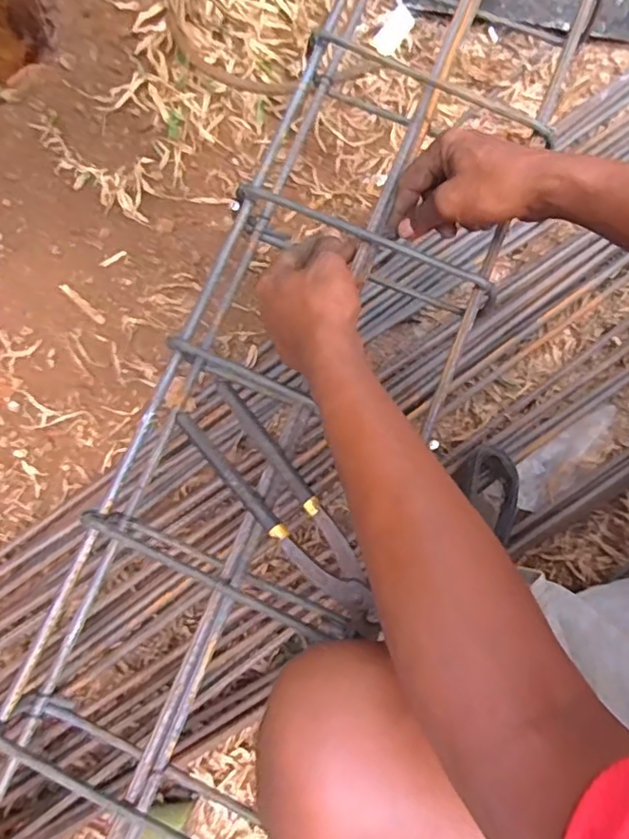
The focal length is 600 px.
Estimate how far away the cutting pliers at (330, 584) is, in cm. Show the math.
Edges: (187, 413), (340, 605)
Physical size across the line of sight ≈ 18.5 cm
Size in pixels = √((340 − 187)² + (605 − 413)²) = 246 px
Distance from the camera = focal length × physical size ÷ size in pixels = 600 × 18.5 ÷ 246 = 45.1 cm
